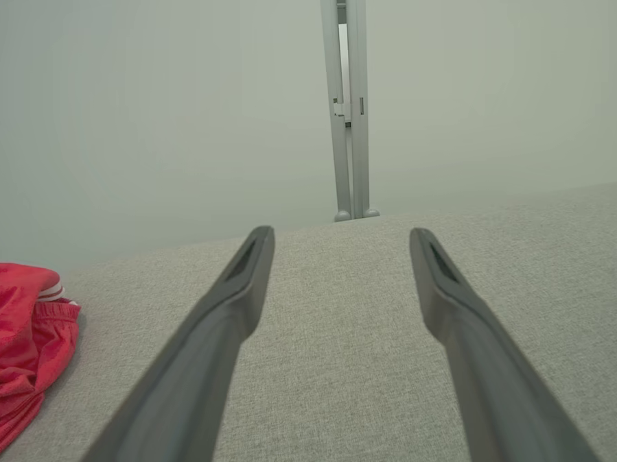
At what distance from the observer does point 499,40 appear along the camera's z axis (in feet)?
2.250

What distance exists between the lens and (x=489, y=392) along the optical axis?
62 millimetres

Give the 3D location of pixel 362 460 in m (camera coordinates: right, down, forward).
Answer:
(0.033, 0.140, 0.202)

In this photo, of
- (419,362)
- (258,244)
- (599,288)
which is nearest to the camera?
(258,244)

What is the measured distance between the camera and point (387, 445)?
0.680ft

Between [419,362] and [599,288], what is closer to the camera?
[419,362]

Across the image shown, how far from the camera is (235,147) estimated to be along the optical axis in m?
0.725

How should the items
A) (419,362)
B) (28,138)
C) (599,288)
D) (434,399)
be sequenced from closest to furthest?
1. (434,399)
2. (419,362)
3. (599,288)
4. (28,138)

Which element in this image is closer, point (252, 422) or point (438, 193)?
point (252, 422)

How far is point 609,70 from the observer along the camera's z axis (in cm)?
75.0

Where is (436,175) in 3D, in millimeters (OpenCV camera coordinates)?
(317, -139, 810)

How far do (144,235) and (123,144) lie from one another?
206 mm

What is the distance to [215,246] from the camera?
1.548 feet

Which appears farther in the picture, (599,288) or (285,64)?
(285,64)

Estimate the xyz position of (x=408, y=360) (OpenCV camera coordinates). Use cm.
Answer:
(7.7, 10.0, 25.4)

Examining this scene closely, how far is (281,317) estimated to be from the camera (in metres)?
0.313

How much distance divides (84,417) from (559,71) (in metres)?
1.042

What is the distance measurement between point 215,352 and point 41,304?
318mm

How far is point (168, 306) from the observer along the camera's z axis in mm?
351

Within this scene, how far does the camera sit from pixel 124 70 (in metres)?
0.634

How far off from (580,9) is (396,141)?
0.513 metres

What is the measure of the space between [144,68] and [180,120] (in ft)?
0.363

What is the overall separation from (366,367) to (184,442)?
22.0 cm
